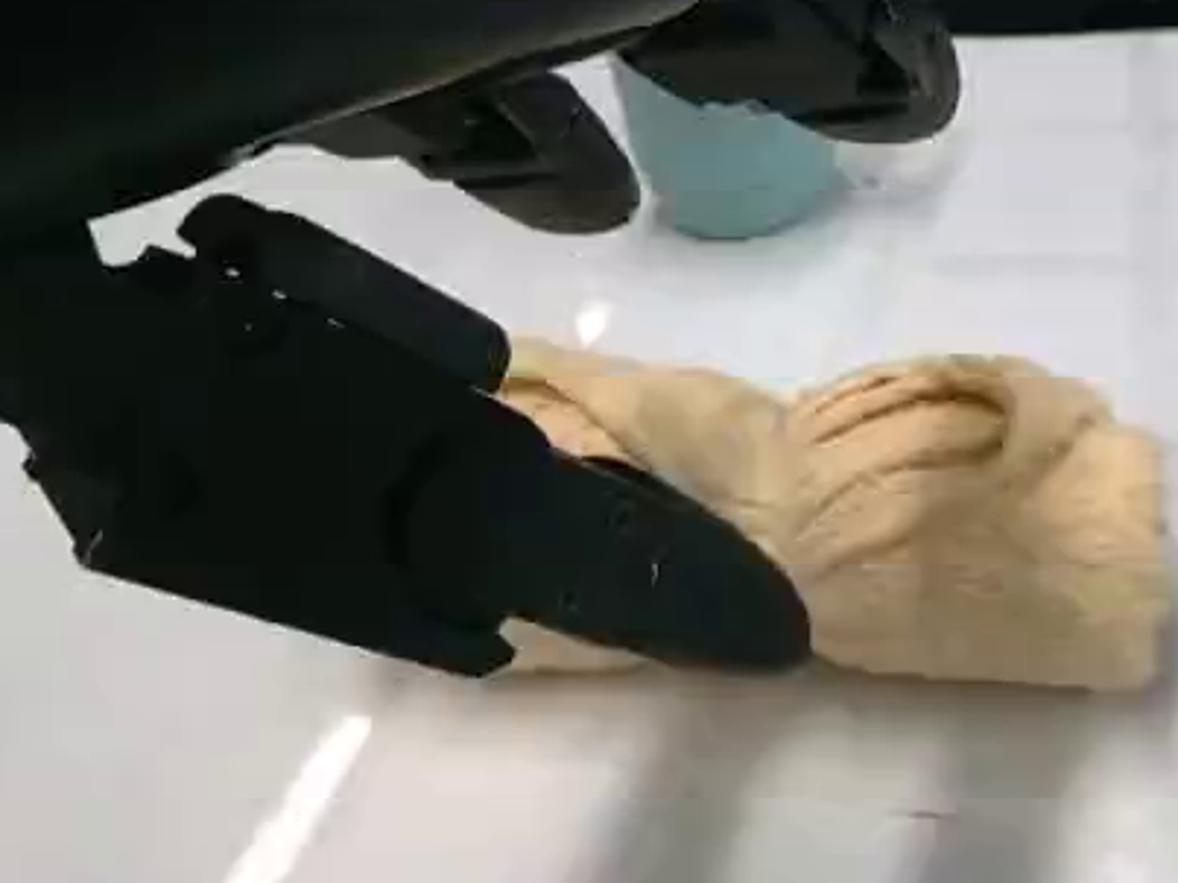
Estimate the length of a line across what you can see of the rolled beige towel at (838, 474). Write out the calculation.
True size: about 5.8 cm
Edge pixels: (826, 658), (845, 375)
Apparent size = sqrt((845 - 826)^2 + (658 - 375)^2) = 284 px
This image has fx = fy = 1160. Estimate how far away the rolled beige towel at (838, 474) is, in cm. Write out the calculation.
Distance = focal length * true size / apparent size = 1160 * 5.8 / 284 = 23.7 cm
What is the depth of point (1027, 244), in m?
0.371
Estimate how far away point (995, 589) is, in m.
0.216
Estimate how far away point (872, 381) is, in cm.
24.2
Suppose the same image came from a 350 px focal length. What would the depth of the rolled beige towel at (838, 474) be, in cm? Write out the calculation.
Distance = focal length * true size / apparent size = 350 * 5.8 / 284 = 7.1 cm
